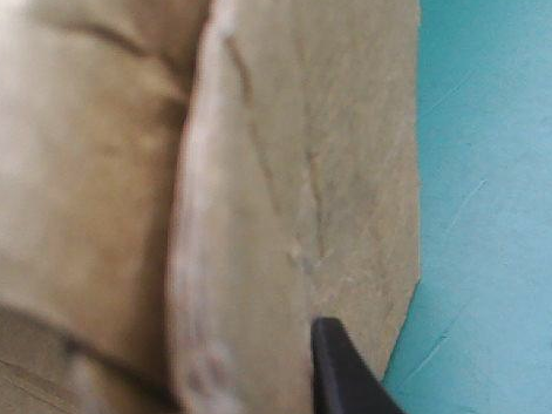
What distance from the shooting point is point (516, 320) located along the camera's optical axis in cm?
20.2

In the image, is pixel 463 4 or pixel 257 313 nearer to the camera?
pixel 257 313

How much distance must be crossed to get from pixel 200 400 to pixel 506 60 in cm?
22.6

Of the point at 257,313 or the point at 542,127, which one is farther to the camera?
the point at 542,127

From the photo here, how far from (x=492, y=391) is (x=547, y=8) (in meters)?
0.164

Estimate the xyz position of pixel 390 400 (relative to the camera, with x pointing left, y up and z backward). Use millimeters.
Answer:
(-17, -29, -88)

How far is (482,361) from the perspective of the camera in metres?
0.199

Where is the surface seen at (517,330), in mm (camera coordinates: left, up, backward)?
(-84, -43, -200)

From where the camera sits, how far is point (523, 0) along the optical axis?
0.839 ft

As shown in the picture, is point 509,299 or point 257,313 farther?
point 509,299

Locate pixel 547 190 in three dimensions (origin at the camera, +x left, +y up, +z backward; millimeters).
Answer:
(-103, 6, -218)

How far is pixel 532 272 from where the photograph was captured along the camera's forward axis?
20.7 cm

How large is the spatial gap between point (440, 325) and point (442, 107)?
0.307 ft

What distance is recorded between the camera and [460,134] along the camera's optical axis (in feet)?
0.780

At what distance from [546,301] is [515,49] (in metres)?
0.110

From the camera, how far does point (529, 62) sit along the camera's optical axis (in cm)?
24.2

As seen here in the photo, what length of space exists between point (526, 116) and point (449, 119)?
0.030m

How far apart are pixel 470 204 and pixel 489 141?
2.9 cm

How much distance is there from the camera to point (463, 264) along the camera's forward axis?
8.47 inches

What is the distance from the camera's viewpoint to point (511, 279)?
0.682ft

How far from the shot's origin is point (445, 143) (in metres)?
0.238
